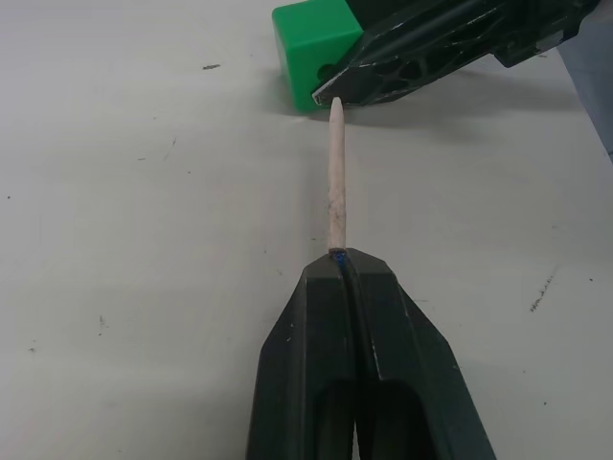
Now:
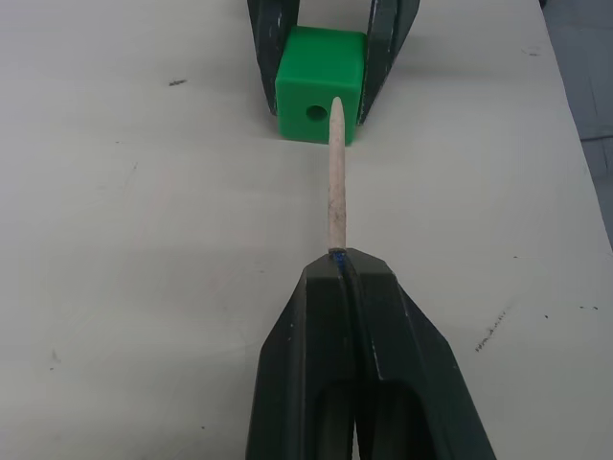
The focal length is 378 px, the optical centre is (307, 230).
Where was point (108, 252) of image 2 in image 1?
[145, 249]
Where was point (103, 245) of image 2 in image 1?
[139, 242]
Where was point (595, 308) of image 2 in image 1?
out of view
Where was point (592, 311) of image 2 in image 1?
out of view
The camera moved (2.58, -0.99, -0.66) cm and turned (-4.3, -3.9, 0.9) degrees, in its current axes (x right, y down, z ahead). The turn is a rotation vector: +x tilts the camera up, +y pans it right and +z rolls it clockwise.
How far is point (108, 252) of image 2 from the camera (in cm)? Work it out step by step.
Match in image 1: (145, 249)
Lens distortion: small
With the camera's turn undone = (145, 249) rotated by (4.3, 3.9, -0.9) degrees = (175, 223)
Disparity in x = 175 − 108 = 67 px
Pixels from centre = 175 − 307 = -132 px
Depth = (focal length × move right − pixels from centre × move ahead) ÷ disparity = (378 × 2.58 − (-132) × (-0.66)) ÷ 67 = (975.24 − 87.12) ÷ 67 = 888.12 ÷ 67 = 13.3 cm
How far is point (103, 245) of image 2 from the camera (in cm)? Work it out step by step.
Match in image 1: (139, 242)
Lens distortion: small
With the camera's turn undone = (139, 242) rotated by (4.3, 3.9, -0.9) degrees = (169, 216)
Disparity in x = 169 − 103 = 66 px
Pixels from centre = 169 − 307 = -138 px
Depth = (focal length × move right − pixels from centre × move ahead) ÷ disparity = (378 × 2.58 − (-138) × (-0.66)) ÷ 66 = (975.24 − 91.08) ÷ 66 = 884.16 ÷ 66 = 13.4 cm
